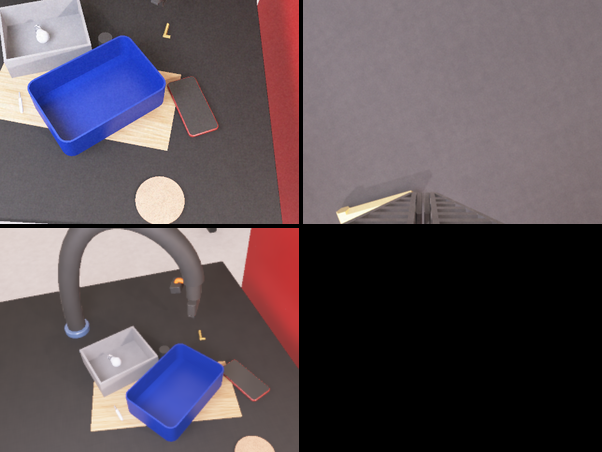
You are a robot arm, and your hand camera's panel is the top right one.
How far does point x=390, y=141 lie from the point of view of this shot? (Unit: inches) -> 6.9 in from the camera.
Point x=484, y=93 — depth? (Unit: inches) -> Roughly 6.9 in from the viewpoint.
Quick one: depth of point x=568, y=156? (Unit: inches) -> Estimated at 7.3 in.
